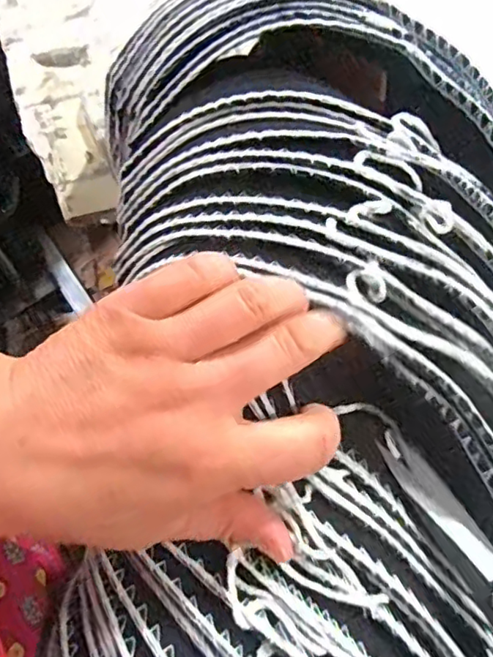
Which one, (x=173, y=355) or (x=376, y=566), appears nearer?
(x=173, y=355)

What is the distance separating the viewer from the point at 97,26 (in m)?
0.471

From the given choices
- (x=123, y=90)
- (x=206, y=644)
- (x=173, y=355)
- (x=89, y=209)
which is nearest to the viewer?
(x=173, y=355)

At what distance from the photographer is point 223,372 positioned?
0.211 metres

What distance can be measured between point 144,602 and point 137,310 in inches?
4.80

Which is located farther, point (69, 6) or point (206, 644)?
point (69, 6)

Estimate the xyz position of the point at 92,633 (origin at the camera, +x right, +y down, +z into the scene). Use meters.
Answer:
(-0.065, 0.127, 0.245)

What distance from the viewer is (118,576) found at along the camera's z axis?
248mm

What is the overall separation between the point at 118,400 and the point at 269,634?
109mm

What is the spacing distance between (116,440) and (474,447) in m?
0.148

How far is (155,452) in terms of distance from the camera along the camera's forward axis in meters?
0.200

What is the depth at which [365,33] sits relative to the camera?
0.936 ft

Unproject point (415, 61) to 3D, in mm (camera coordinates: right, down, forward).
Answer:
(81, -131, 286)

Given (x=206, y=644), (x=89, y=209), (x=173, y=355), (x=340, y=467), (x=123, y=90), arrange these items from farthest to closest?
(x=89, y=209), (x=123, y=90), (x=340, y=467), (x=206, y=644), (x=173, y=355)

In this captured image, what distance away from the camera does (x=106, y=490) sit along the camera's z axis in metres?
0.199

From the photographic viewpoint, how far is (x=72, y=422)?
19.7 cm

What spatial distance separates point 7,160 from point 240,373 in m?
0.894

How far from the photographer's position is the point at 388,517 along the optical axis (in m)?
0.256

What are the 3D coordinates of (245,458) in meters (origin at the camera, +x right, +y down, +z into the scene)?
(-0.001, 0.046, 0.209)

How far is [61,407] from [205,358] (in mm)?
53

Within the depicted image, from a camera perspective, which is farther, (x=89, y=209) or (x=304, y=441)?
(x=89, y=209)

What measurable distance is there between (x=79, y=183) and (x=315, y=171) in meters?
0.253

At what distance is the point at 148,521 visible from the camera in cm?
21.0
